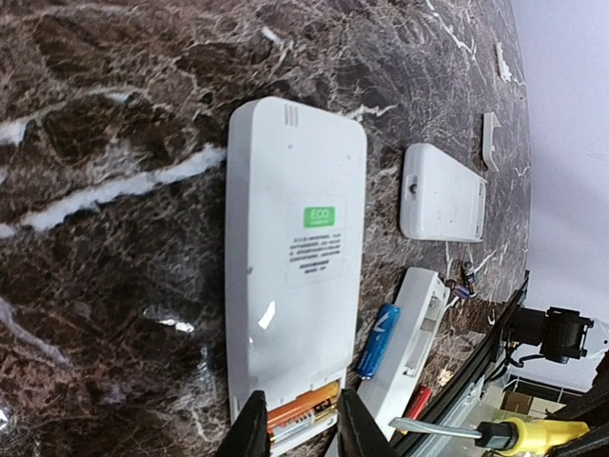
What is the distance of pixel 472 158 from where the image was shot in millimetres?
262

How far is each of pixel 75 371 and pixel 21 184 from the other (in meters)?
0.055

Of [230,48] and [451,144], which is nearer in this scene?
[230,48]

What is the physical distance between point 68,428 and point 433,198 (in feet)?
0.635

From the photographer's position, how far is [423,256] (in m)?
0.204

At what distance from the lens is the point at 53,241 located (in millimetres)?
70

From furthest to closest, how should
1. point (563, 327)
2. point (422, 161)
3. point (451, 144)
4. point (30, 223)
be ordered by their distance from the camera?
point (563, 327) > point (451, 144) > point (422, 161) > point (30, 223)

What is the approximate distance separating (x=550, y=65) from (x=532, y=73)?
5.4cm

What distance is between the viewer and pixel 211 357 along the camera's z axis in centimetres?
10.6

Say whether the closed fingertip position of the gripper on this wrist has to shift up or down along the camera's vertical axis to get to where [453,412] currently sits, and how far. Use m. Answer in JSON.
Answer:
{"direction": "down", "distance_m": 0.159}

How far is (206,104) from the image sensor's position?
3.80 inches

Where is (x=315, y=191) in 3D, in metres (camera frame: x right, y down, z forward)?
(0.006, -0.013, 0.108)

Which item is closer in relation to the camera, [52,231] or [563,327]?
[52,231]

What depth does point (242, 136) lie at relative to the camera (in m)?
0.093

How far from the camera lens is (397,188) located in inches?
6.85

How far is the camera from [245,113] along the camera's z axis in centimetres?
9.2

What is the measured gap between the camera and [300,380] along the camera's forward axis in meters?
0.113

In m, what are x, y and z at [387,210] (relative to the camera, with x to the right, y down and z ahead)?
(0.049, -0.010, 0.169)

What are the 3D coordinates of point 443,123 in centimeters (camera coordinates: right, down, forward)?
(10.8, -7.8, 21.4)

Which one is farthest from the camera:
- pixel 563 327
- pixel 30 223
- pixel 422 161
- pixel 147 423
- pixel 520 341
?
pixel 520 341

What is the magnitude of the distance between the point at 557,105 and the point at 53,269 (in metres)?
0.792

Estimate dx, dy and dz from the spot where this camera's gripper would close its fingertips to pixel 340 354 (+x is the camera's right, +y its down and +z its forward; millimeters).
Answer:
(16, -3, 34)

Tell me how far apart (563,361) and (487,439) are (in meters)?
0.448

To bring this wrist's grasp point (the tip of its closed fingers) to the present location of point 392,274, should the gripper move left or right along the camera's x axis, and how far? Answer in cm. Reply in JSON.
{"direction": "right", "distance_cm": 5.2}

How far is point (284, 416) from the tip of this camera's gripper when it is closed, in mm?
28

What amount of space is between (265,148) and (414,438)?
11.56 inches

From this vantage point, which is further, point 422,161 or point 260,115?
point 422,161
